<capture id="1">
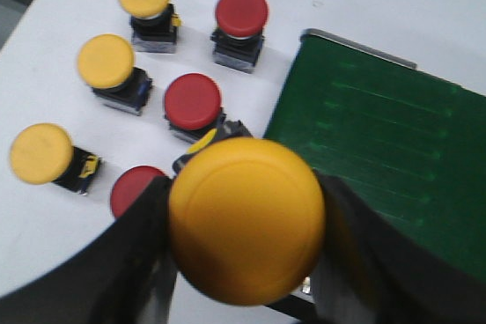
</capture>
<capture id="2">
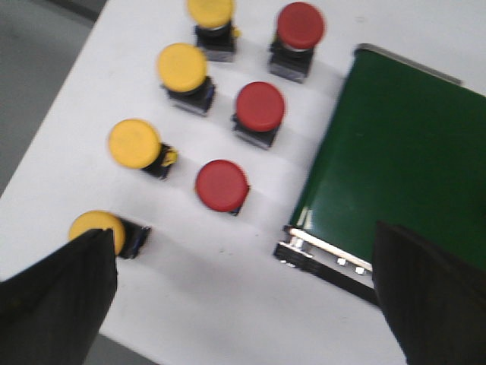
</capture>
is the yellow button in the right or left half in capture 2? Left.
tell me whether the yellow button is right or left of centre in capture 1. Left.
